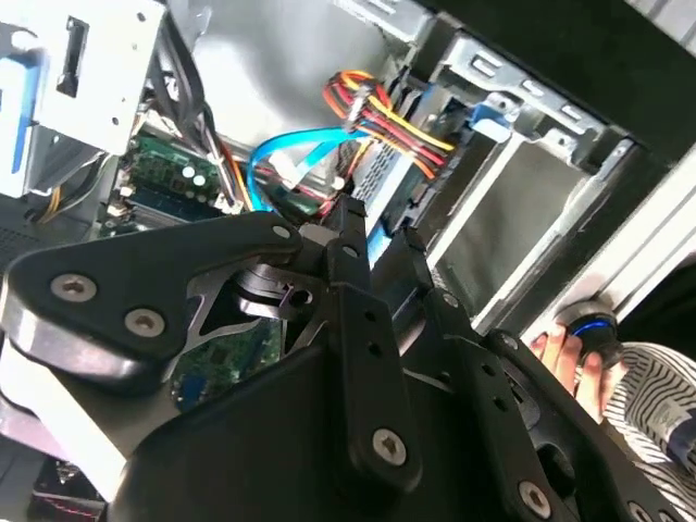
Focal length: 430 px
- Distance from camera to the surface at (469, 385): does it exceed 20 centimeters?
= no
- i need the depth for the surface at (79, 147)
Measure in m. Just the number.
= 0.223
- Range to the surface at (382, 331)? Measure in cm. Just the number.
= 8.8
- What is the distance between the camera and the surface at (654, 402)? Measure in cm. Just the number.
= 70.1
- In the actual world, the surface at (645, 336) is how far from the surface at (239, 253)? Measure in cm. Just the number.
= 85.3
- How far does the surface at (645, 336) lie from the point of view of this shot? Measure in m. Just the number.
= 0.740
